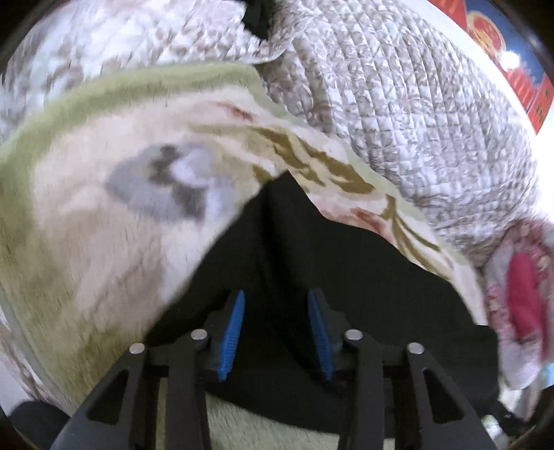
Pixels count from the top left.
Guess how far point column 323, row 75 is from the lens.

approximately 32.6 centimetres

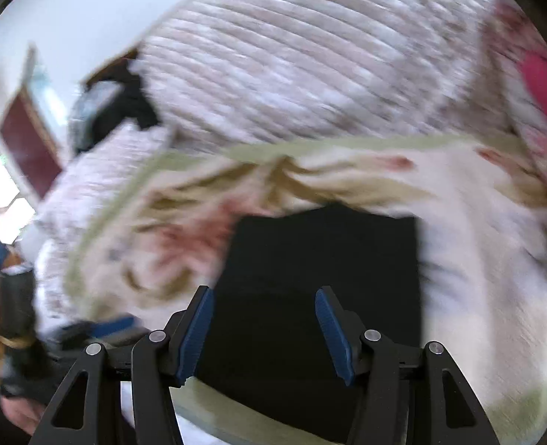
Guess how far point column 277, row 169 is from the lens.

approximately 39.1 centimetres

